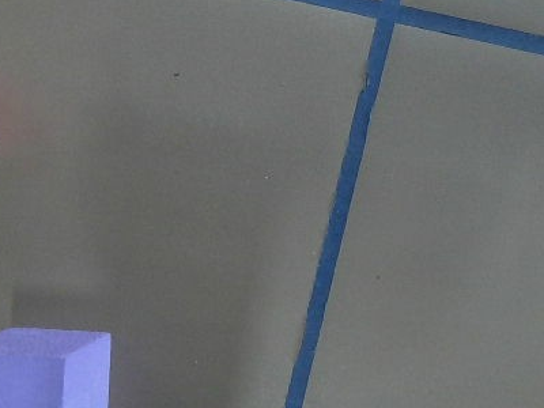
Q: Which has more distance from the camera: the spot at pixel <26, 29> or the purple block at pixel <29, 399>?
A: spot at pixel <26, 29>
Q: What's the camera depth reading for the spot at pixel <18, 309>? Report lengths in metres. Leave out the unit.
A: 0.375
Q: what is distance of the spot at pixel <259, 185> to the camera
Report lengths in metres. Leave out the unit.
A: 0.359
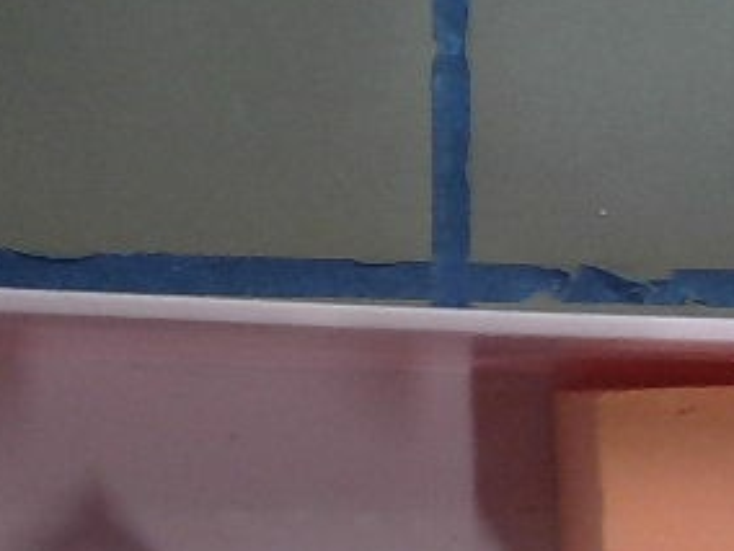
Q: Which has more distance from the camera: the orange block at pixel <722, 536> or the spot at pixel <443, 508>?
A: spot at pixel <443, 508>
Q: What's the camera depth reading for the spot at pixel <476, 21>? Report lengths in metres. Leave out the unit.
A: 0.316
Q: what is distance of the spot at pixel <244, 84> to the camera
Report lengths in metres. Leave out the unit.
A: 0.316
